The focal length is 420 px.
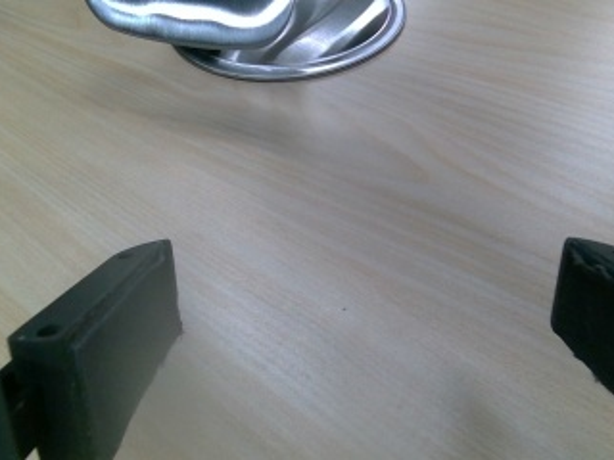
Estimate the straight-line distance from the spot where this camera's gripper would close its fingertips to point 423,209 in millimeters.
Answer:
63

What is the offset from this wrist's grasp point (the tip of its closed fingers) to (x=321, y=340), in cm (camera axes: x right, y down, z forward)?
(-1.0, 3.0, 2.4)

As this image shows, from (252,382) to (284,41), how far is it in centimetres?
18.3

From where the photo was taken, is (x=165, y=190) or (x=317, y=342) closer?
(x=317, y=342)

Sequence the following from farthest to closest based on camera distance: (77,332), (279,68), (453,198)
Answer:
(279,68) > (453,198) > (77,332)

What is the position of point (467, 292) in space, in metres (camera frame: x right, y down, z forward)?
(0.055, 0.022, 0.141)

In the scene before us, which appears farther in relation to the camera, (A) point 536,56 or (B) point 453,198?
(A) point 536,56

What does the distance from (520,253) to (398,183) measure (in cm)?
5.5

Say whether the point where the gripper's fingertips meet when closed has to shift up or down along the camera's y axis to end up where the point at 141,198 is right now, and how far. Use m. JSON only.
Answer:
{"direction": "up", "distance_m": 0.020}

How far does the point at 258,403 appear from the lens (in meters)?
0.126

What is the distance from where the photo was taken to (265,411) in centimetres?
12.5

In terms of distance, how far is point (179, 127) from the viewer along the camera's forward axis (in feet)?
0.666

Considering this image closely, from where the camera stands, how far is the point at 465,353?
129 mm

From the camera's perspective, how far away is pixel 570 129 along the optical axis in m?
0.185

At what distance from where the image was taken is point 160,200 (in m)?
0.177

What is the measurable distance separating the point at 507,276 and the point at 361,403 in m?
0.068

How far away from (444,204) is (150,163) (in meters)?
0.129

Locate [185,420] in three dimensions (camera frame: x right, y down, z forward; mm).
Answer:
(-36, 57, 125)

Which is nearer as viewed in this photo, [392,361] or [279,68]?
[392,361]

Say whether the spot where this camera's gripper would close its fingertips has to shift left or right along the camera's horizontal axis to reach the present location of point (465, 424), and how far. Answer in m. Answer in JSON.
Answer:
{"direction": "right", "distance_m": 0.031}

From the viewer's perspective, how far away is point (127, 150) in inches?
7.71

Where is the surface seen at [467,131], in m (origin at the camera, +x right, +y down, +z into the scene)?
(0.074, -0.046, 0.189)

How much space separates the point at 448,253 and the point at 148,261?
108mm

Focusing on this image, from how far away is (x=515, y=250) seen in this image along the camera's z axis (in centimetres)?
15.0

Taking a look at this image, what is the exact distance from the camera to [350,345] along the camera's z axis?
0.440 ft

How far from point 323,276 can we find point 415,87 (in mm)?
119

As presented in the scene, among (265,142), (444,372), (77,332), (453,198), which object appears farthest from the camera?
(265,142)
